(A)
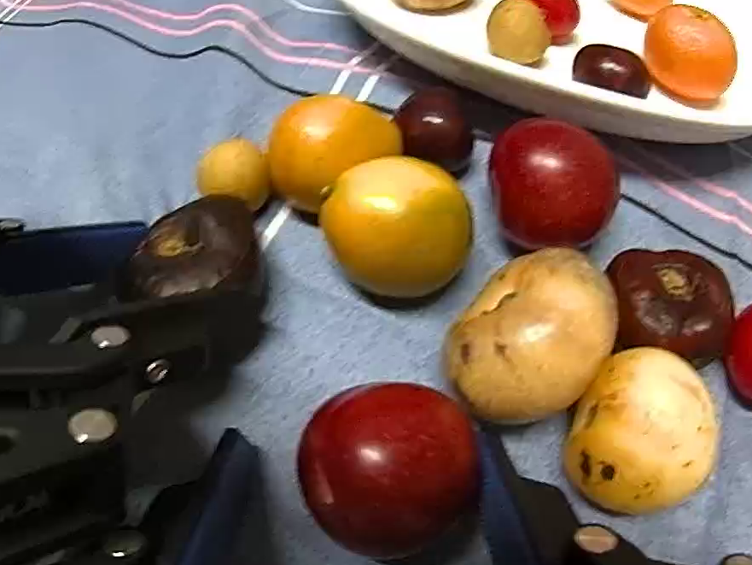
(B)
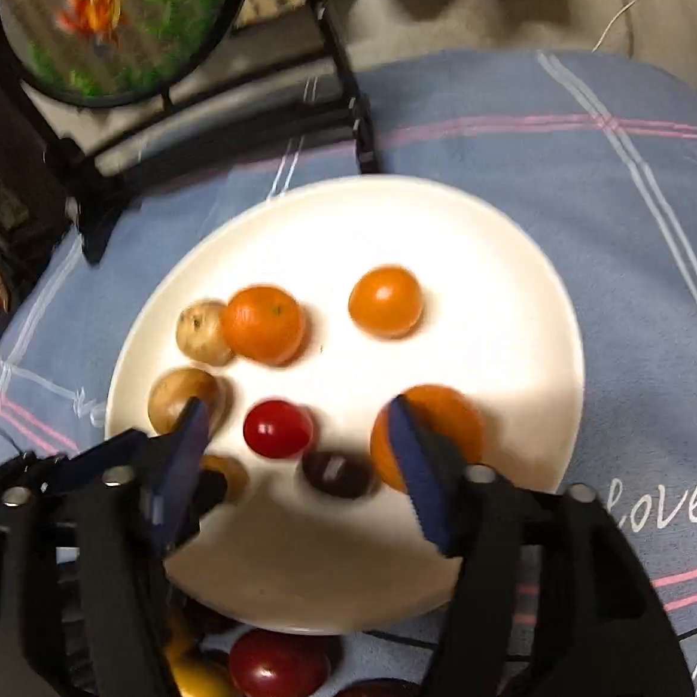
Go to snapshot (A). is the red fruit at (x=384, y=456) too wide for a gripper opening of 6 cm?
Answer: No
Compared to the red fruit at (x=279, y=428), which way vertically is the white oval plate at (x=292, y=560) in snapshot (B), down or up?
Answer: Down
